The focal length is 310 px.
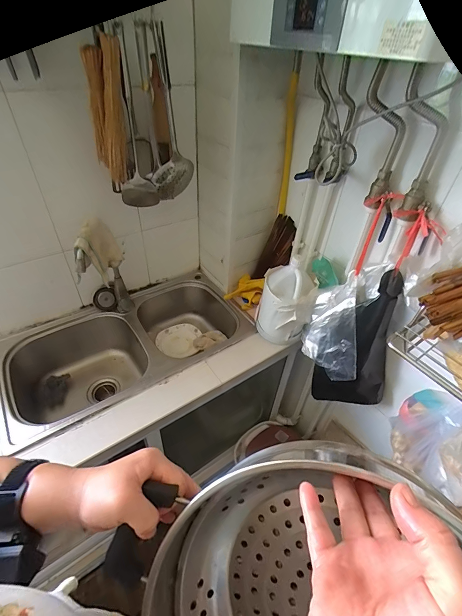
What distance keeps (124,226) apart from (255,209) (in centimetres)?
45.1

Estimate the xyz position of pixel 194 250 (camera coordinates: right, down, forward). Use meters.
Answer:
(-0.168, -0.263, 1.405)

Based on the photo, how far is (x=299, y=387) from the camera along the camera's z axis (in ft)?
4.112

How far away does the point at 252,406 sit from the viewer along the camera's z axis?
1.310 meters

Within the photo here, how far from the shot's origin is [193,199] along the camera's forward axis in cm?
105.9

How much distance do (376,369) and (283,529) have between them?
67.1 cm

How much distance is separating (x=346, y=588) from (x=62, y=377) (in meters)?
1.137

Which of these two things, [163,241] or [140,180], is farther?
[163,241]

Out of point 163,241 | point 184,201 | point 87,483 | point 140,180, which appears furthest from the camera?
point 163,241

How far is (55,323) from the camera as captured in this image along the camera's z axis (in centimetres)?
106.8

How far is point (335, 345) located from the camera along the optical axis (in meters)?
0.858

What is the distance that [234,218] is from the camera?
104.8 cm

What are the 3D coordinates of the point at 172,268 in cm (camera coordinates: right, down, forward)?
(-26.9, -18.3, 141.7)

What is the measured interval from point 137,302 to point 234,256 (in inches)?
16.51

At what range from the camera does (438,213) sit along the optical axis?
67.5cm

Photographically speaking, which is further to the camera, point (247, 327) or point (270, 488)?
point (247, 327)

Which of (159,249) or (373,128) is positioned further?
(159,249)

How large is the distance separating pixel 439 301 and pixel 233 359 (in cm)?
62.5

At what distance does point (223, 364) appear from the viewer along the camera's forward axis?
936 mm

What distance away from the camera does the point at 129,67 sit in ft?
2.162

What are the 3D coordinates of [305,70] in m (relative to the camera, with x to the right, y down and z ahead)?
(0.187, -0.599, 0.773)

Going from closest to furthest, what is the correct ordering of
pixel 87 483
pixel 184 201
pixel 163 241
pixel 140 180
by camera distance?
pixel 87 483
pixel 140 180
pixel 184 201
pixel 163 241

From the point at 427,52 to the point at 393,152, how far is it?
0.953ft
